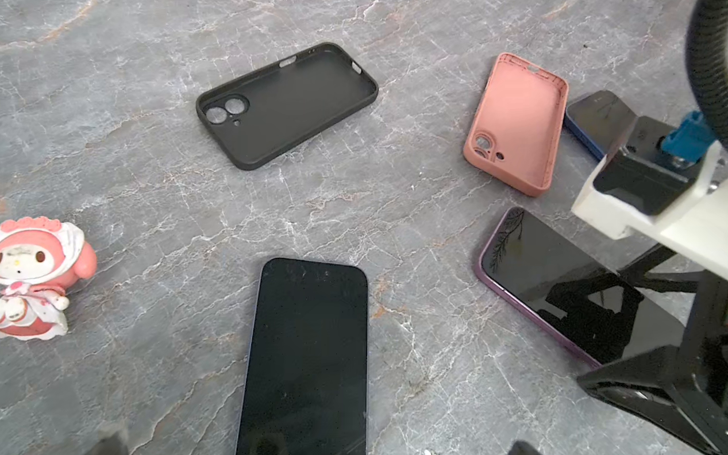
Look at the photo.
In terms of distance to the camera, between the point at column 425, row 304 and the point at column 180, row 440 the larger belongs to the point at column 425, row 304.
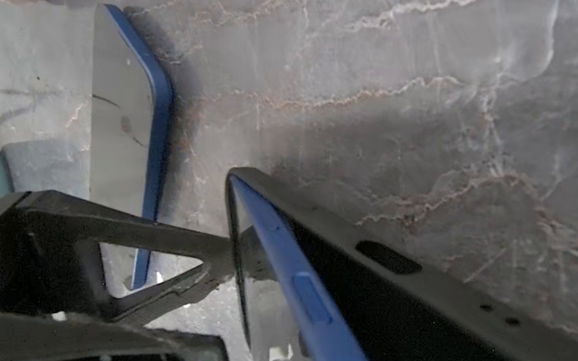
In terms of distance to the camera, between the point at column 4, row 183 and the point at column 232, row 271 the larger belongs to the point at column 4, row 183.
